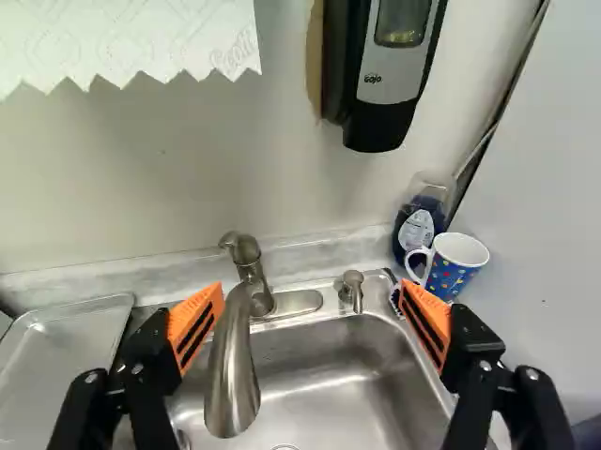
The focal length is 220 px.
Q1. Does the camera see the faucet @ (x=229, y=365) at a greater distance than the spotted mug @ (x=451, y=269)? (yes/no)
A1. no

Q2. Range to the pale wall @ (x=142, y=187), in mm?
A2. 365 mm

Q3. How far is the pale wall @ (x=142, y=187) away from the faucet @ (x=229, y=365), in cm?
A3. 32.4 cm

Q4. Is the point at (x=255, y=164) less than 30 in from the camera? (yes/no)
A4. yes

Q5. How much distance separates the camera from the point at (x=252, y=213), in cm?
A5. 44.2 cm

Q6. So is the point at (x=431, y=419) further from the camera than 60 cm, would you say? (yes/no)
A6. no

